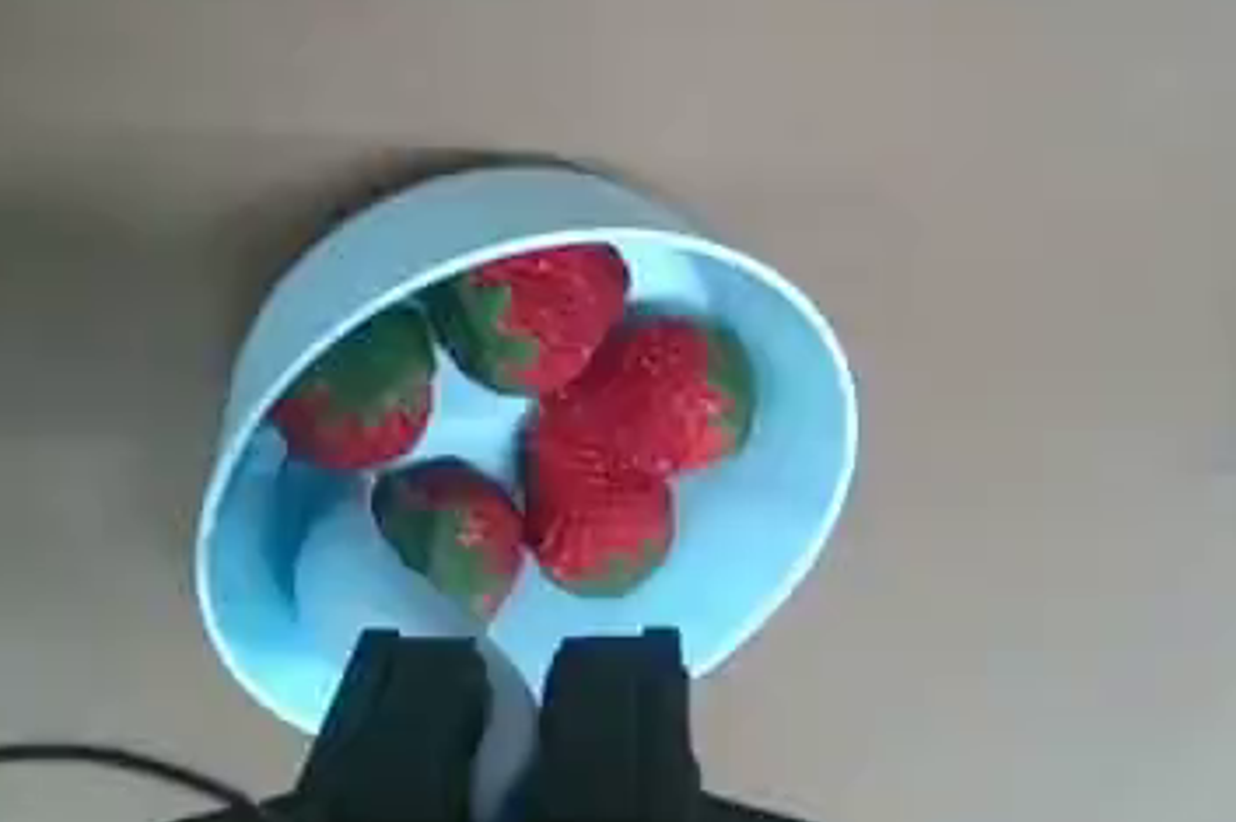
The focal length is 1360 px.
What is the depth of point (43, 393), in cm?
24.0
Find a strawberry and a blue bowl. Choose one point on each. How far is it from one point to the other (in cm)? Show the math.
Strawberry: pixel (519, 320), depth ≈ 23.0 cm
Blue bowl: pixel (295, 564), depth ≈ 24.2 cm
Difference across the image ≈ 6.0 cm
Depth difference = 24.2 - 23.0 = 1.2 cm
Straight-line distance = √(difference across the image² + depth difference²) = √(6.0² + 1.2²) = 6.1 cm
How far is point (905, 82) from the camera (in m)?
0.279
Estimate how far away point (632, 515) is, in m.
0.260
